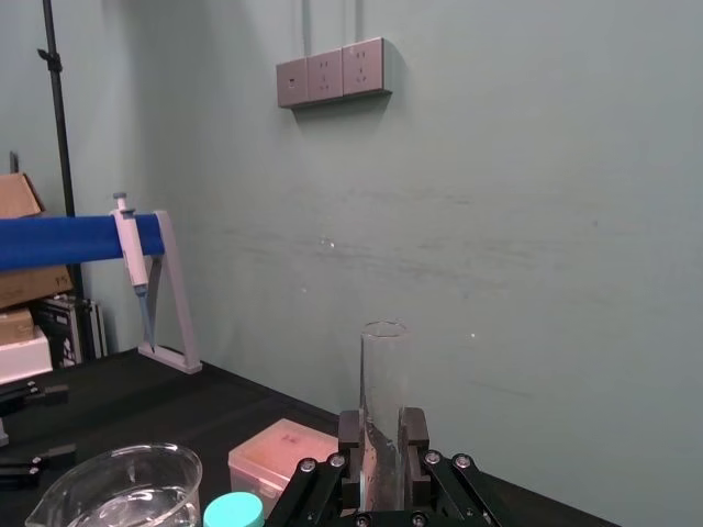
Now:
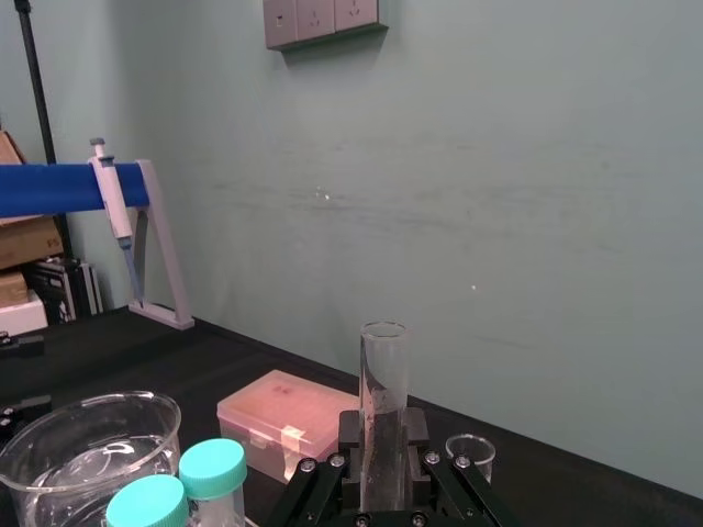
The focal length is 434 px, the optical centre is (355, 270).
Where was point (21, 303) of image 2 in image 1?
[26, 340]
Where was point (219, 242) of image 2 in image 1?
[225, 284]
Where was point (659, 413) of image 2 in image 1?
[657, 464]
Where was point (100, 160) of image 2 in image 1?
[122, 213]
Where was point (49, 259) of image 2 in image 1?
[57, 296]
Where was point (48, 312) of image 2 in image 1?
[52, 348]
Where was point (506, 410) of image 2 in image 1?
[507, 457]
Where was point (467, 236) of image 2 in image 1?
[466, 286]
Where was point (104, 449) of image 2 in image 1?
[129, 497]
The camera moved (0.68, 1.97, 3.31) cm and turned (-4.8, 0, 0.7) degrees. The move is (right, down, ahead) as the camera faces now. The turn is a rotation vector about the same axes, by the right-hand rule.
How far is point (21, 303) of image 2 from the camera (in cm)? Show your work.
Same point in image 1: (26, 340)
Lens distortion: small
With the camera's turn undone = (26, 340) rotated by (4.8, 0, -0.7) degrees = (30, 307)
Shift in x = 30 - 21 = 9 px, too small to triangulate
Depth by eye: about 151.2 cm
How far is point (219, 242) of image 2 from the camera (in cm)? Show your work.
Same point in image 1: (225, 284)
Lens distortion: small
With the camera's turn undone = (225, 284) rotated by (4.8, 0, -0.7) degrees = (225, 249)
Shift in y = 249 - 242 = 7 px, too small to triangulate
Depth by eye: about 114.2 cm
